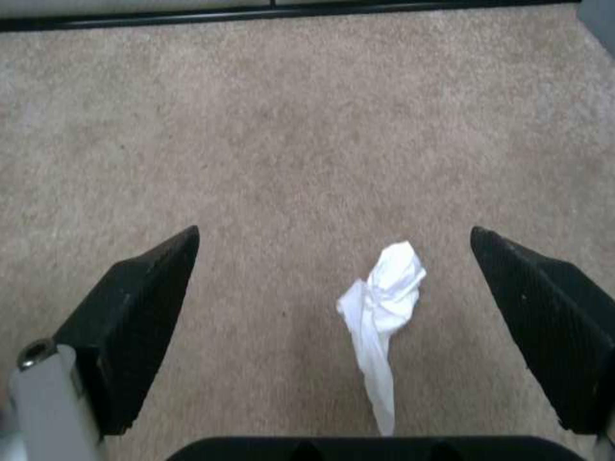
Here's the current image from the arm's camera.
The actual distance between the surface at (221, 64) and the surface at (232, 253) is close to 21 centimeters.
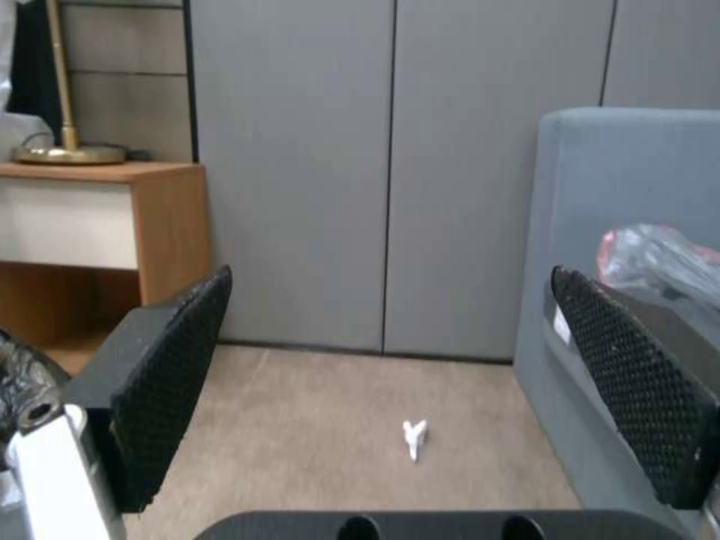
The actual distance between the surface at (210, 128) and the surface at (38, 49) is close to 48 centimeters.
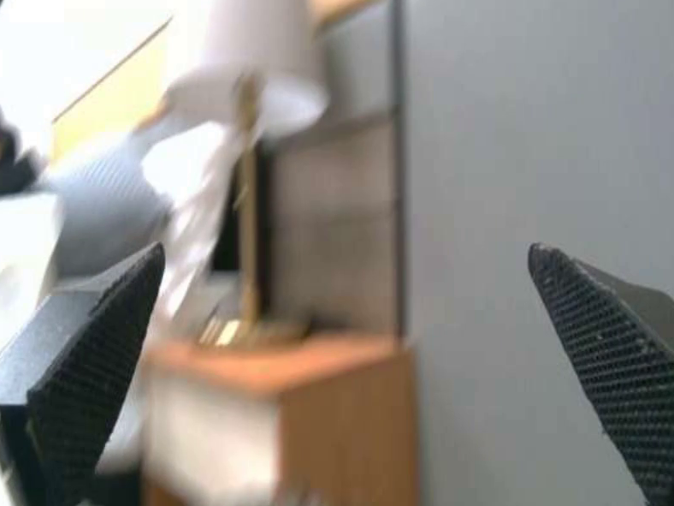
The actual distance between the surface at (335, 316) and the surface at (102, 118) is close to 128 centimeters.
